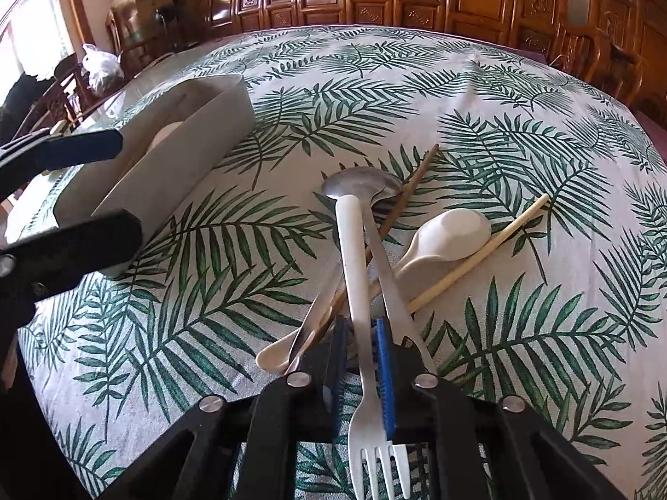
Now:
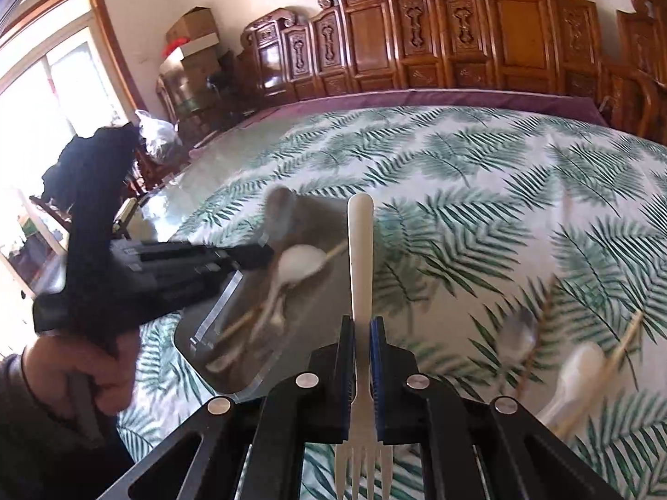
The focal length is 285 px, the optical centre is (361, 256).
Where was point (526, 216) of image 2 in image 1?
[416, 100]
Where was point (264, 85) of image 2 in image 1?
[212, 17]
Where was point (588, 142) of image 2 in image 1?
[516, 67]
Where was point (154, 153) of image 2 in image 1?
[95, 86]
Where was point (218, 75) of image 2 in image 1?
[167, 7]
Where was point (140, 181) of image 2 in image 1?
[78, 113]
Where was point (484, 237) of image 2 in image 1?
[360, 110]
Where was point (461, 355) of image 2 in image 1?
[300, 207]
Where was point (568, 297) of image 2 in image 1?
[449, 166]
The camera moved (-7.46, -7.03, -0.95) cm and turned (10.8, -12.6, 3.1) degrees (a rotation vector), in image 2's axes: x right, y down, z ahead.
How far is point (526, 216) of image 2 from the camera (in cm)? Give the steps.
Same point in image 1: (416, 100)
Lens distortion: too large to triangulate
Depth by eye ≈ 27.0 cm
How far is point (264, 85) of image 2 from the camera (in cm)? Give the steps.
Same point in image 1: (212, 17)
Lens distortion: too large to triangulate
Depth by eye ≈ 151.0 cm
